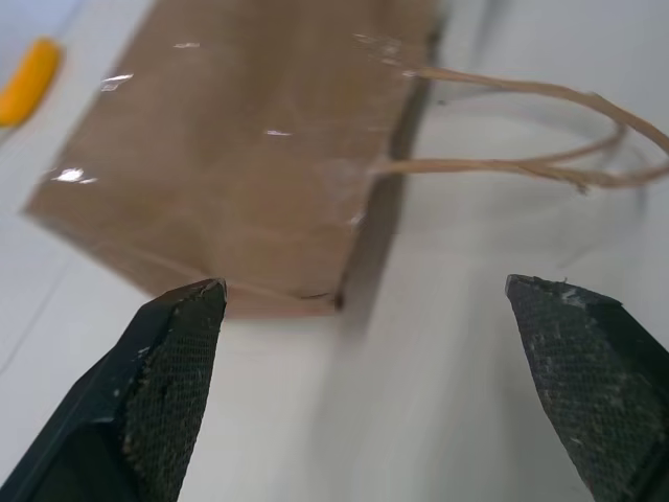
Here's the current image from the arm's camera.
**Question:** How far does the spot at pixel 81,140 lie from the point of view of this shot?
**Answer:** 0.168 metres

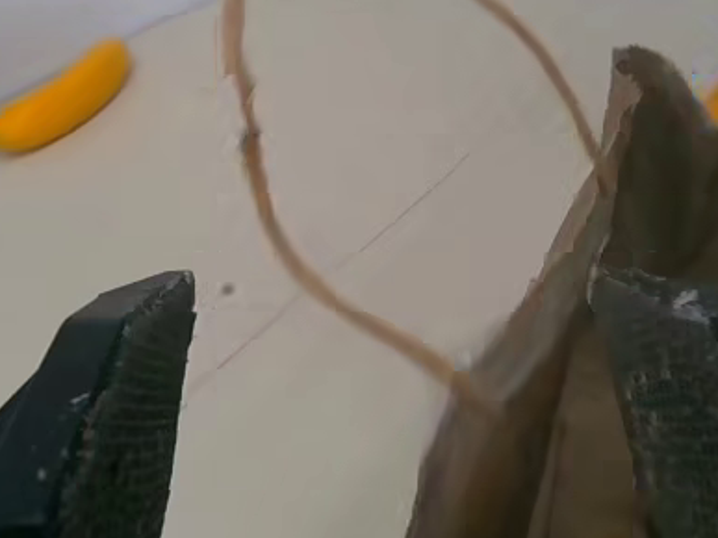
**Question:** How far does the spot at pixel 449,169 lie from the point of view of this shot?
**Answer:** 0.434 metres

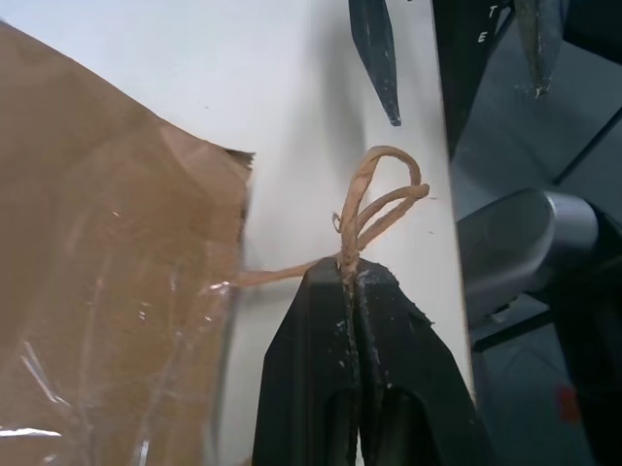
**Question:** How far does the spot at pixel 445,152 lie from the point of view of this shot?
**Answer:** 0.214 metres

